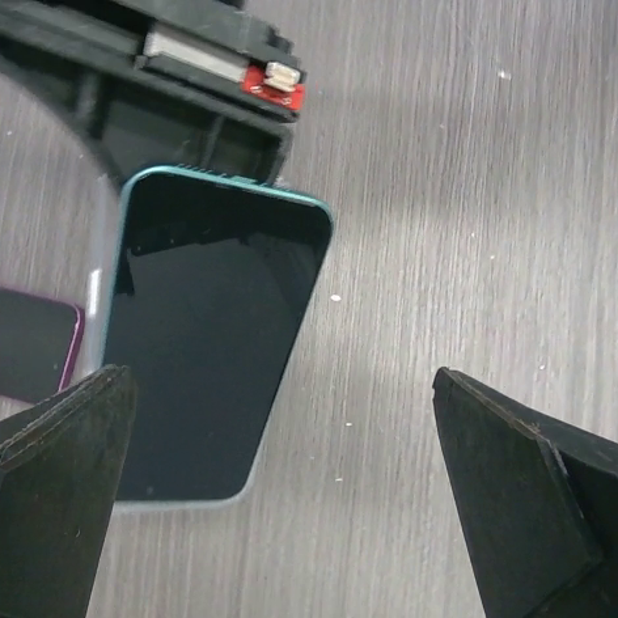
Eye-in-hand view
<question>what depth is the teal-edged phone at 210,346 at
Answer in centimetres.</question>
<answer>18.9 centimetres.</answer>
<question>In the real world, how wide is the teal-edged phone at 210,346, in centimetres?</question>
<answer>About 6.7 centimetres.</answer>
